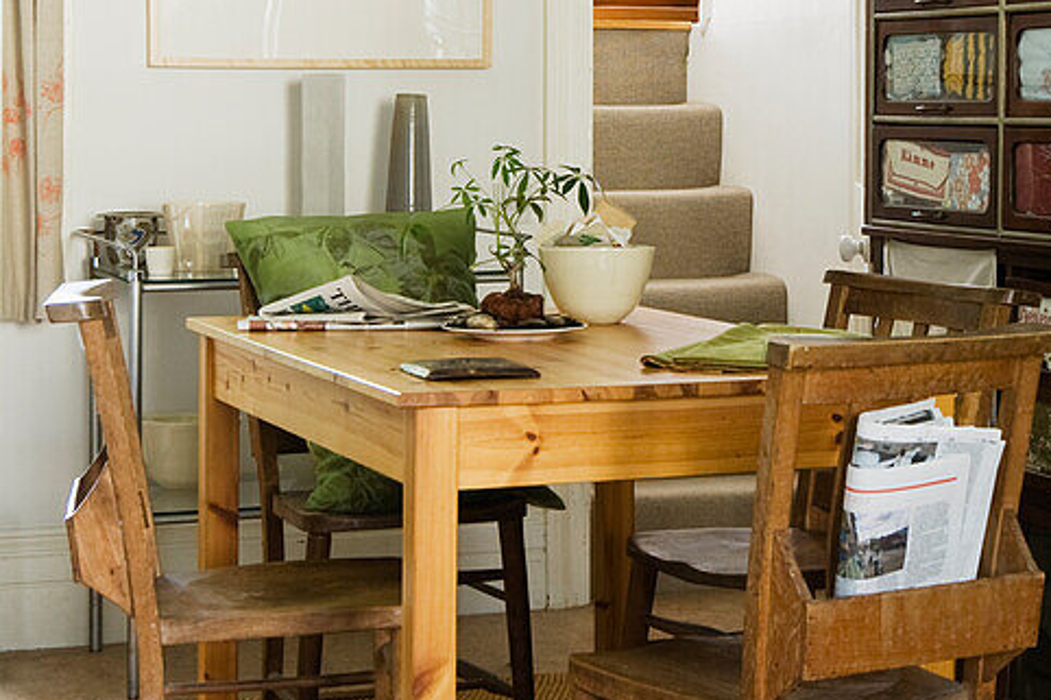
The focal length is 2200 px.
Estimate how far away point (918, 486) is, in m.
2.607
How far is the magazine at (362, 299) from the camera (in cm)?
384.9
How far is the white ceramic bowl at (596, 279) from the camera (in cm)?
370.3
